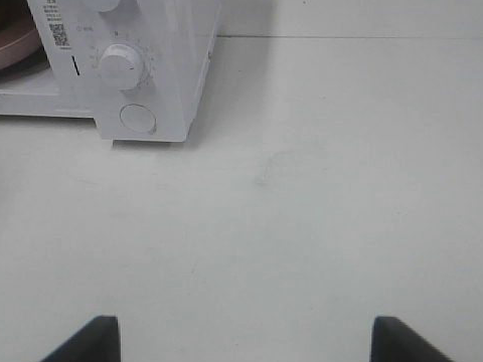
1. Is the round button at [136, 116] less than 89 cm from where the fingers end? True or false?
true
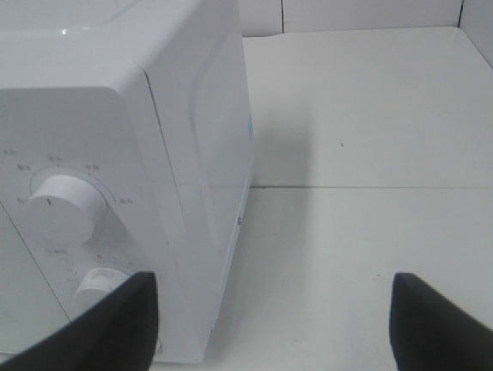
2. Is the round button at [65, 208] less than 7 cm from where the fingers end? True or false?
false
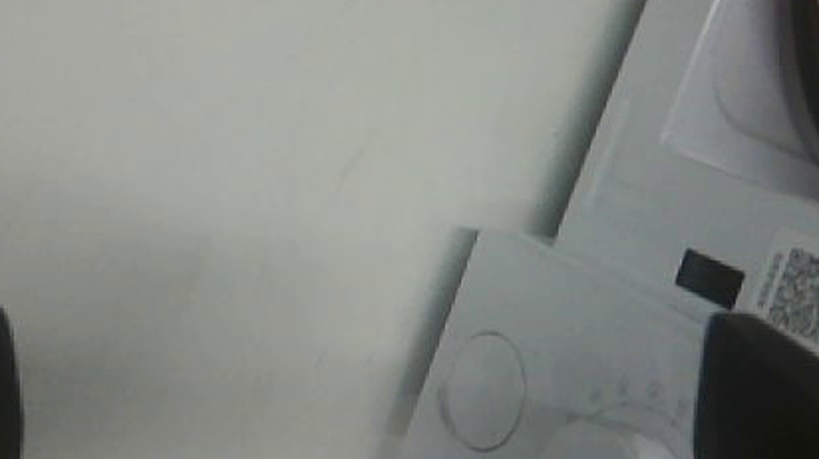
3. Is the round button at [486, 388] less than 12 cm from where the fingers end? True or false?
false
